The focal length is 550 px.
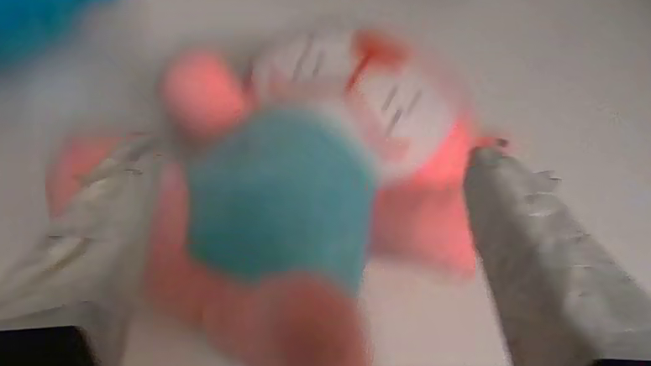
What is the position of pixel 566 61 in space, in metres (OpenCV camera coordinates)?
(0.209, -0.107, 0.504)

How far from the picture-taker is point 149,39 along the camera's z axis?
33.1 cm

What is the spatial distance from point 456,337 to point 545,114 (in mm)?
231

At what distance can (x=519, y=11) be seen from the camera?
0.542 m

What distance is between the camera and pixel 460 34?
1.553 feet

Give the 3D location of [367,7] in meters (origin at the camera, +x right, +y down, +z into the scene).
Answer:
(0.033, -0.143, 0.450)

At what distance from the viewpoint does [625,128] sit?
46.1 centimetres

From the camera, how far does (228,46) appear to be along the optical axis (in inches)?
13.95

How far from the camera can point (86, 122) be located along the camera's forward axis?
27.2cm

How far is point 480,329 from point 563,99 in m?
0.254

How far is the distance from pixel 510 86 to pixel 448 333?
0.246 meters

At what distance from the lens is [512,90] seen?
0.442 metres

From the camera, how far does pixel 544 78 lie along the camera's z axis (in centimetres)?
47.1

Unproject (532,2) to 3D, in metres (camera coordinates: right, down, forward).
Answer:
(0.204, -0.181, 0.566)

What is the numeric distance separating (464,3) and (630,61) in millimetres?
169

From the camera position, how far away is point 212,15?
37.1 cm
